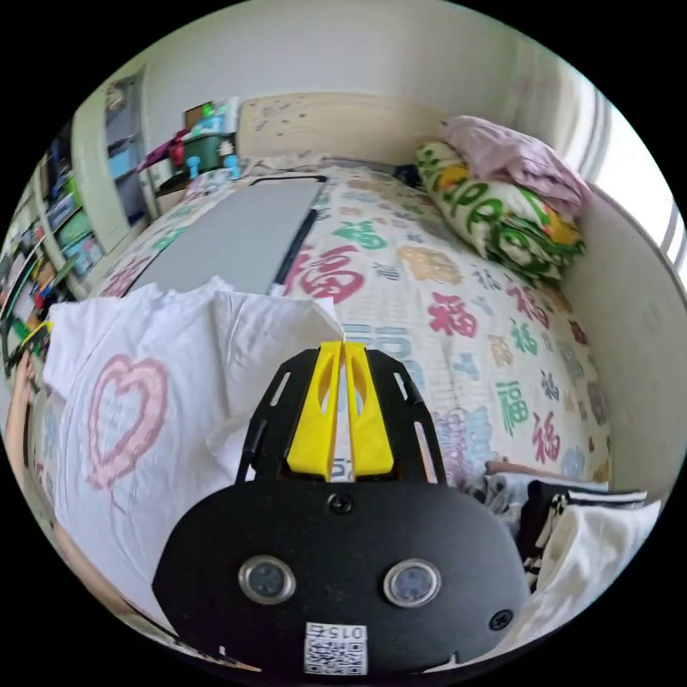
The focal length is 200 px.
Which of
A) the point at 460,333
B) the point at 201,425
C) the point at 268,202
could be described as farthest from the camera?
the point at 268,202

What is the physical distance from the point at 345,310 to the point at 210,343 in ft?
1.219

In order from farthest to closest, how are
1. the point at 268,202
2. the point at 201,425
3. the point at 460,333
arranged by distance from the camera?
the point at 268,202
the point at 460,333
the point at 201,425

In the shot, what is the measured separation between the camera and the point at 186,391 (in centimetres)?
38.3

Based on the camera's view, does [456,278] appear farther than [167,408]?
Yes

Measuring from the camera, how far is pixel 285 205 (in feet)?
2.938

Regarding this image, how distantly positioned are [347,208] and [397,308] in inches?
29.21

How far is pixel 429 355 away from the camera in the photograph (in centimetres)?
50.7

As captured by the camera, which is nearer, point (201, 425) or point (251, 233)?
point (201, 425)

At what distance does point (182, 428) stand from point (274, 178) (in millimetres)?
1875

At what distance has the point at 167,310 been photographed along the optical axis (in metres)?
0.495

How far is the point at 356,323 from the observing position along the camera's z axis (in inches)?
20.97

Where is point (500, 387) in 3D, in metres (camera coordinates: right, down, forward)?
(0.454, 0.102, 0.473)

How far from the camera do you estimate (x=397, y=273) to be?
664 mm

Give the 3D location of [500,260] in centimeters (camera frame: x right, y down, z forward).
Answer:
(80.6, -47.1, 78.4)

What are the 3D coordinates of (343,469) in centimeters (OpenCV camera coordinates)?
(-0.1, 22.6, 35.3)

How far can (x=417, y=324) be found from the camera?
21.88 inches

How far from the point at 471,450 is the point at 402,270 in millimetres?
609

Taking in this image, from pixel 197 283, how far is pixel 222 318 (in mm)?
237

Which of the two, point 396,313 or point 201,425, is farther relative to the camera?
point 396,313

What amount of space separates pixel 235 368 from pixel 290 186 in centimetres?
137.3

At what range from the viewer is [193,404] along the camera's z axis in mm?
373

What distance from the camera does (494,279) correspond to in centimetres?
72.7
